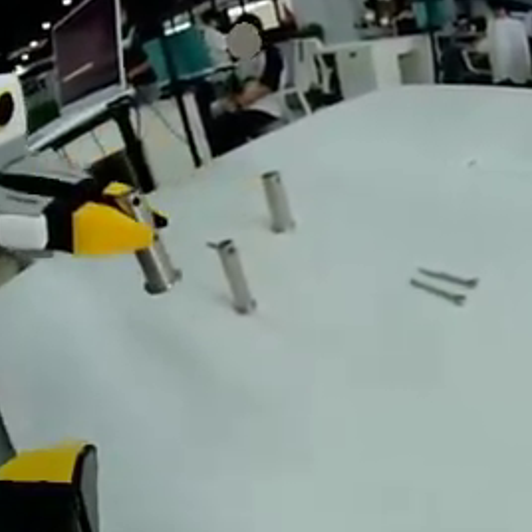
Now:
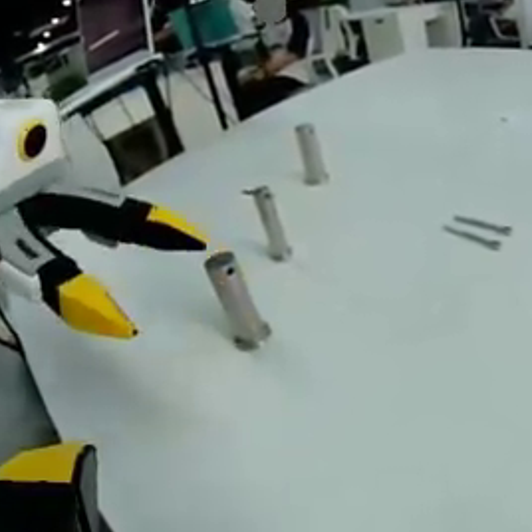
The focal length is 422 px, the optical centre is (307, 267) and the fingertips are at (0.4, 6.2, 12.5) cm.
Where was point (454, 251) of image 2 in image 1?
[420, 305]
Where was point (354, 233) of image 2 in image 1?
[319, 285]
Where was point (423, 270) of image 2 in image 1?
[388, 325]
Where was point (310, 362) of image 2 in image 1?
[278, 408]
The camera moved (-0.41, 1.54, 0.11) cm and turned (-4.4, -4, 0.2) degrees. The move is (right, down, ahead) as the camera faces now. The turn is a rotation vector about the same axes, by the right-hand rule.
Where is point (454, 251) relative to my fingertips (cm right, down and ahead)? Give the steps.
Same point in image 1: (420, 305)
Lens distortion: too large to triangulate
Depth ≈ 30.1 cm
Right of the camera ≈ 10.9 cm
Down from the camera ≈ -1.2 cm
Offset = (right, down, depth) − fingertips = (10.9, -1.2, 30.1) − (0.4, 6.2, 12.5) = (10.5, -7.4, 17.6) cm
Between the fingers? no
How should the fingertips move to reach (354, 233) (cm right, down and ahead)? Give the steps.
Same point in image 1: (319, 285)
Lens distortion: too large to triangulate
Depth ≈ 35.5 cm
Right of the camera = (x − centre x) × depth / focal length = (354 − 307) × 35.5 / 422 = 4.0 cm
Down from the camera = (y − centre y) × depth / focal length = (233 − 267) × 35.5 / 422 = -2.9 cm
Offset = (right, down, depth) − fingertips = (4.0, -2.9, 35.5) − (0.4, 6.2, 12.5) = (3.6, -9.1, 23.0) cm
Between the fingers? no
